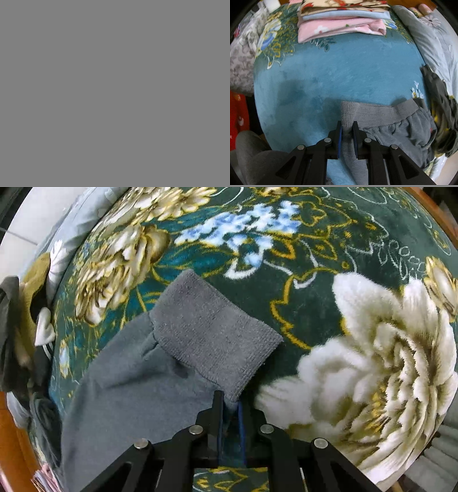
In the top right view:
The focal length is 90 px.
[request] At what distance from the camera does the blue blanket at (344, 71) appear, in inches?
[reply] 7.4 in from the camera.
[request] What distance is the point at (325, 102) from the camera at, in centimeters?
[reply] Estimated at 17.2 cm.
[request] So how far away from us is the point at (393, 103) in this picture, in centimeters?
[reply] Somewhere near 20.4 cm.
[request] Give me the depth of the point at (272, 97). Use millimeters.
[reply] It's about 147 mm away.
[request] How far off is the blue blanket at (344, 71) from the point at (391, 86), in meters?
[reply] About 0.131 m.
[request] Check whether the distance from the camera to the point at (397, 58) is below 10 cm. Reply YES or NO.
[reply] NO
